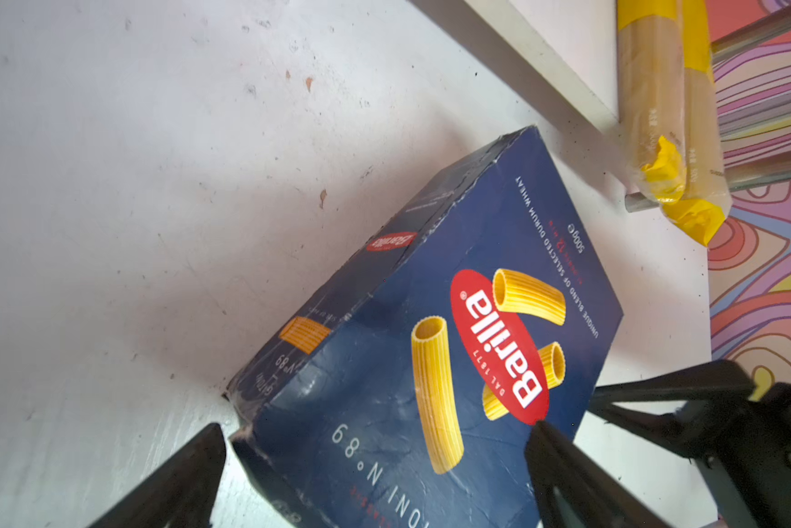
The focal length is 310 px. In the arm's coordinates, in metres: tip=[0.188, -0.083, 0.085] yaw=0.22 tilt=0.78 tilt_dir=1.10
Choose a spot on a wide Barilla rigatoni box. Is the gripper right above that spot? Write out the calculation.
Wide Barilla rigatoni box: pixel (451, 340)
Going straight down, the gripper lands at: (349, 428)
Offset right in the picture ≈ 0.050 m
Offset up in the picture ≈ 0.025 m
Picture right, in the arm's axes = (cos(yaw), sin(yaw)) = (cos(0.22), sin(0.22)) = (0.976, 0.218)
Picture up, in the arm's axes = (-sin(yaw), cos(yaw)) = (-0.218, 0.976)
Move = offset right × picture right + offset up × picture up = 0.050 × (0.976, 0.218) + 0.025 × (-0.218, 0.976) = (0.043, 0.035) m
Target = tip + move = (0.188, -0.083) + (0.043, 0.035) = (0.231, -0.048) m
Distance to move = √(0.043² + 0.035²) = 0.055 m
Lined up (within 0.02 m)? 0.055 ≥ 0.02, so no
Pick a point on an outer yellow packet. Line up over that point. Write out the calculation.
Outer yellow packet: pixel (648, 19)
Going straight down, the gripper lands at: (349, 428)
Offset right in the picture ≈ 0.262 m
Offset up in the picture ≈ 0.256 m
Picture right, in the arm's axes = (cos(yaw), sin(yaw)) = (cos(0.22), sin(0.22)) = (0.976, 0.218)
Picture up, in the arm's axes = (-sin(yaw), cos(yaw)) = (-0.218, 0.976)
Move = offset right × picture right + offset up × picture up = 0.262 × (0.976, 0.218) + 0.256 × (-0.218, 0.976) = (0.200, 0.307) m
Target = tip + move = (0.188, -0.083) + (0.200, 0.307) = (0.388, 0.224) m
Distance to move = √(0.200² + 0.307²) = 0.366 m
Lined up to begin with (within 0.02 m)? 0.366 ≥ 0.02, so no
